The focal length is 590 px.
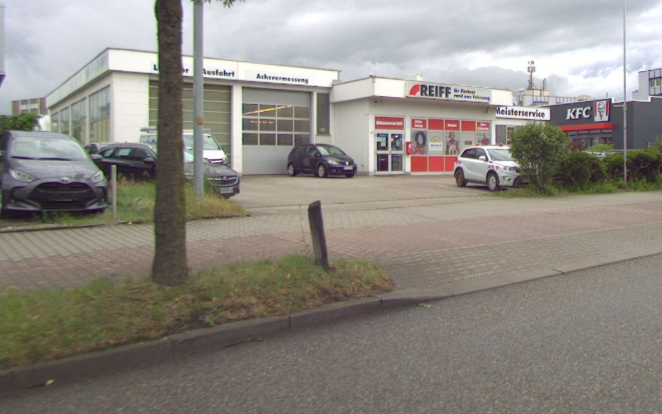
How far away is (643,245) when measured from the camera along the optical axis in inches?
362

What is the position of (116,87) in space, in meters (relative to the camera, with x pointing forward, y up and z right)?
(25.73, 4.96, -9.16)

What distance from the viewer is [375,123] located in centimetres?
2906

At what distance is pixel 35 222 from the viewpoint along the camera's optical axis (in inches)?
416

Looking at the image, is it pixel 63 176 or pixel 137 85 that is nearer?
pixel 63 176

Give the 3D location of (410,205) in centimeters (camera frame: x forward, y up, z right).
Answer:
(1477, 4, 199)

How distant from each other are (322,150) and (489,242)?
65.6 feet

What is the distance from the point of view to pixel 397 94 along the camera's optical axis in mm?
28410

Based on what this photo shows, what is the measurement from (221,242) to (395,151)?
21550mm

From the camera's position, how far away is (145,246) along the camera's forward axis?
28.2ft

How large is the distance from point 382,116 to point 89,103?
49.3 feet

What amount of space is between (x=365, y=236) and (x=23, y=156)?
755 centimetres

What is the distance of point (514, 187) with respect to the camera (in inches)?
761

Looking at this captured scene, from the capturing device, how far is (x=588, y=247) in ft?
28.9

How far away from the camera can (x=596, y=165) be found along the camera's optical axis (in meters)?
20.5

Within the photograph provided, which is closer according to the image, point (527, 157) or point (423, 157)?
point (527, 157)

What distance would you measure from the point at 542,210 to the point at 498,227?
3737 mm

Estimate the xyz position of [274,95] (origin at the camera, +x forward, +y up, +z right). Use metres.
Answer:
(30.01, 5.50, -2.85)

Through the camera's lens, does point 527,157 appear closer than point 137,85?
Yes

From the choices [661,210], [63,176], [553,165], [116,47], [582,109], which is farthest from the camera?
[582,109]

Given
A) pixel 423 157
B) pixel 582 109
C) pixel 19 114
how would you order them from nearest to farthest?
1. pixel 19 114
2. pixel 423 157
3. pixel 582 109

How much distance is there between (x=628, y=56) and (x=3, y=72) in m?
20.7

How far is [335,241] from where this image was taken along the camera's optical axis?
8863 millimetres
